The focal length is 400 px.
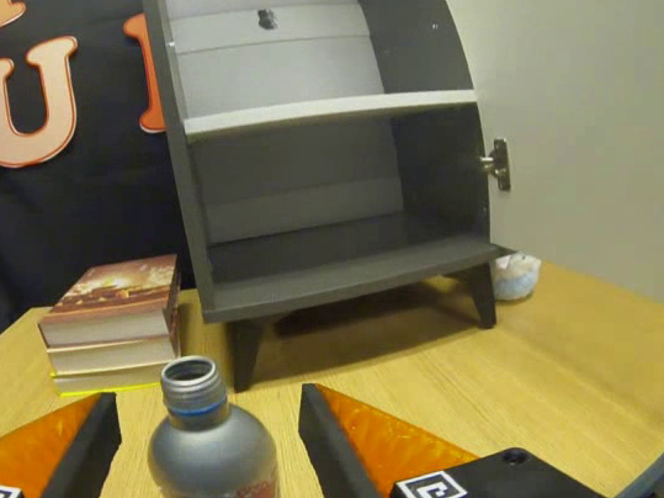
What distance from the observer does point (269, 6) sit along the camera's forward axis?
58.7 cm

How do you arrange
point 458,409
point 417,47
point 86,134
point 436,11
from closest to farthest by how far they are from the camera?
point 458,409
point 436,11
point 417,47
point 86,134

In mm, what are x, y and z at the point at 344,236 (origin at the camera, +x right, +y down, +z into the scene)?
(19, -21, 595)

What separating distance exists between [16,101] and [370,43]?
78.9 cm

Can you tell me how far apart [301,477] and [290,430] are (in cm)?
7.4

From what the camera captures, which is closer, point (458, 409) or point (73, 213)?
point (458, 409)

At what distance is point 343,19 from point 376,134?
0.854 feet

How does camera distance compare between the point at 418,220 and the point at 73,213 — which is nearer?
the point at 418,220

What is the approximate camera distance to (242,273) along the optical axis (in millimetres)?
478

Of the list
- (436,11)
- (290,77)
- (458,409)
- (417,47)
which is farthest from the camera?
(290,77)

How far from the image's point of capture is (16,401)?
36.9 cm

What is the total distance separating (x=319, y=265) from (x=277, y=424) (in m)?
0.22

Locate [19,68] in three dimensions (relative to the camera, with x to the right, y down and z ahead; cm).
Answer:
(-67.9, -47.8, 59.4)

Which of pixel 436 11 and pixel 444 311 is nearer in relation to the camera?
pixel 436 11

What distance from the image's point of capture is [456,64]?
18.04 inches

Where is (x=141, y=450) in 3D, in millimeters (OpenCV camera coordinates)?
(-173, 243, 323)

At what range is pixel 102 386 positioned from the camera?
0.43 metres

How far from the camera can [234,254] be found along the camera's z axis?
0.56 meters

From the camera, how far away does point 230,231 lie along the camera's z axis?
2.065 ft

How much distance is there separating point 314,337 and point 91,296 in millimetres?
328

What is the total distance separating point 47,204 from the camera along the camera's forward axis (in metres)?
0.69

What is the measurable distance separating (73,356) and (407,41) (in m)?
0.72

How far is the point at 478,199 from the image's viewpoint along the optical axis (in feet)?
1.64
